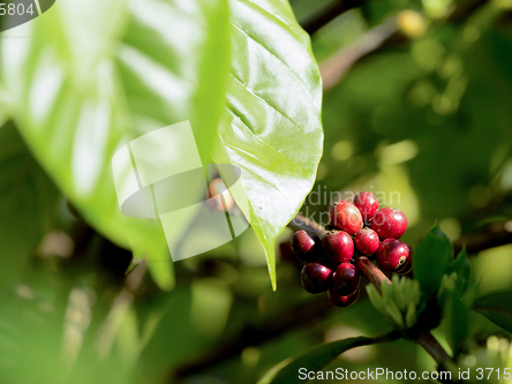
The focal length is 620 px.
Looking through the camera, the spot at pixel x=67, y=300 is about 39.7 centimeters away.
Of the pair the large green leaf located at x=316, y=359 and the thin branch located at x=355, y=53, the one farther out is the thin branch.
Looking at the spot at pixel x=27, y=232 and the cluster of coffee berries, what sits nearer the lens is the cluster of coffee berries.
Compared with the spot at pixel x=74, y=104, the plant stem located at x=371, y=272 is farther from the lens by 5.1 centimeters.
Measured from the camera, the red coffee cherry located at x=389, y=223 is 23.4 centimeters away.
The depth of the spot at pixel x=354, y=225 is 23.2 centimeters.
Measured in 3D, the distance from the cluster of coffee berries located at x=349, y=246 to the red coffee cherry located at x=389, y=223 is 2.3 centimeters.
